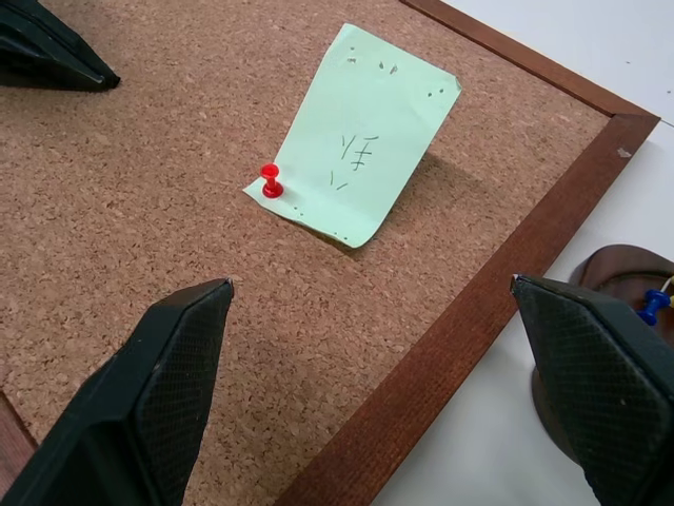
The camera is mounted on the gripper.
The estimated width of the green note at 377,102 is 0.049m.
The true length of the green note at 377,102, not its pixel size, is 0.069m.
